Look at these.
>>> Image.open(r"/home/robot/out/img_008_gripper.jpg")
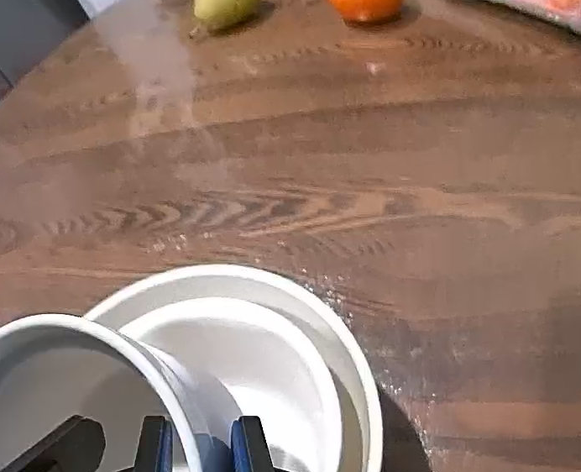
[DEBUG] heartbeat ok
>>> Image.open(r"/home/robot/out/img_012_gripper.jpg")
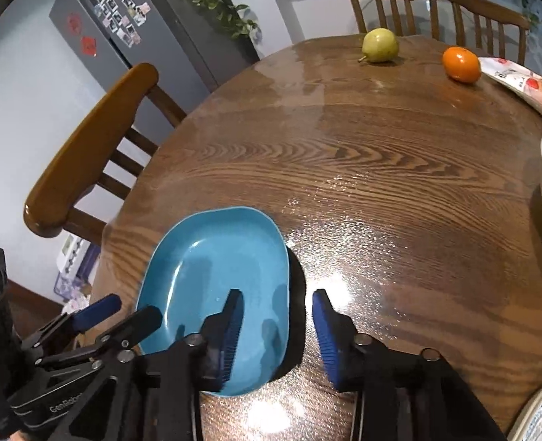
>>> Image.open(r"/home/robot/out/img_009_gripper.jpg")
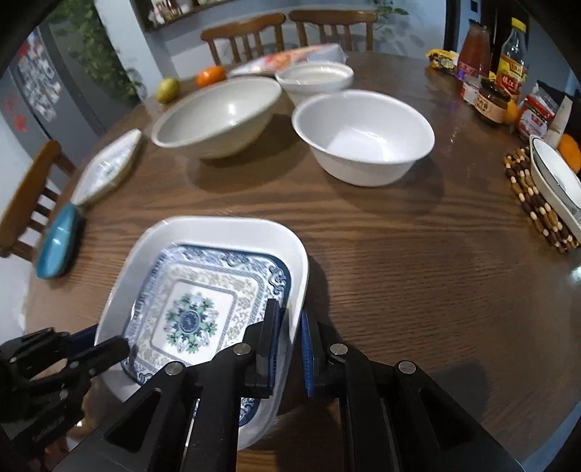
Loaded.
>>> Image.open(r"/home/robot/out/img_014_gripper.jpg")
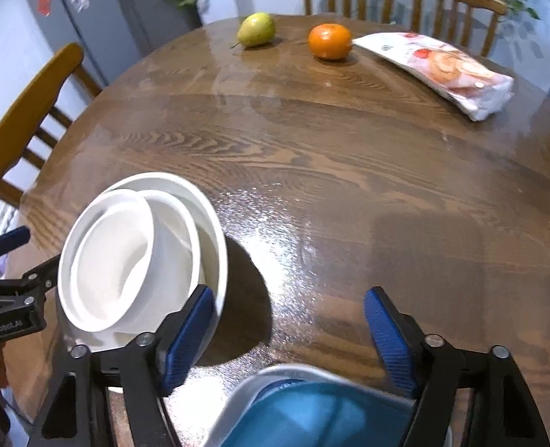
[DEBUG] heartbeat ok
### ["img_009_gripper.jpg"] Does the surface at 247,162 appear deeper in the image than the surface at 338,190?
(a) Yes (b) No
(a)

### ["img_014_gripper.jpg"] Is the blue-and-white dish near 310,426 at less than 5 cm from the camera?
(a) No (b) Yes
(a)

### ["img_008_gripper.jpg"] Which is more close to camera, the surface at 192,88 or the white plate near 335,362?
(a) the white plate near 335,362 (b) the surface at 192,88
(a)

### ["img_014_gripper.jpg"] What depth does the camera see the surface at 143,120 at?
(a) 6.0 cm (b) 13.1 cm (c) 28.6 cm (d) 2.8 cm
(c)

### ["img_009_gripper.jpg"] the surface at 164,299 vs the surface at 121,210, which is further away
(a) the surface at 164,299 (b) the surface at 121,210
(b)

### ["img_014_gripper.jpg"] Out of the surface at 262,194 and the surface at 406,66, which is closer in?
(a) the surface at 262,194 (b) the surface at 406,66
(a)

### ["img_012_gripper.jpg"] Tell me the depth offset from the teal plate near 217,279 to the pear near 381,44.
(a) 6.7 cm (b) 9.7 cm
(a)

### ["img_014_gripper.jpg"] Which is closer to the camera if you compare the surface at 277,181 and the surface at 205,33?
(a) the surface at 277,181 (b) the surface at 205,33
(a)

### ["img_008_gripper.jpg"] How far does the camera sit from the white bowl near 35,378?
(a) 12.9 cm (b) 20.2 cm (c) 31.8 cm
(a)

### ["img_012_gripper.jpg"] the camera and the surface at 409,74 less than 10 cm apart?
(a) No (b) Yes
(a)

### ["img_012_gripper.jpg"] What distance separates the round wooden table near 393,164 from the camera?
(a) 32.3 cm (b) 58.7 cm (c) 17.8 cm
(c)

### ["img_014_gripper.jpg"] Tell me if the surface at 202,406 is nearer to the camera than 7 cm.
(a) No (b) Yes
(a)

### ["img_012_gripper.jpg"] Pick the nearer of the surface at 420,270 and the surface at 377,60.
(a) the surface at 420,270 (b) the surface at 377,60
(a)

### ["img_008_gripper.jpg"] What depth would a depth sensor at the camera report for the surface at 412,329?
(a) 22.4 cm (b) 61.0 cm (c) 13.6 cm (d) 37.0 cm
(a)

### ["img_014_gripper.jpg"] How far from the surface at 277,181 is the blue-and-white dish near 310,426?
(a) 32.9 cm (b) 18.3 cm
(b)

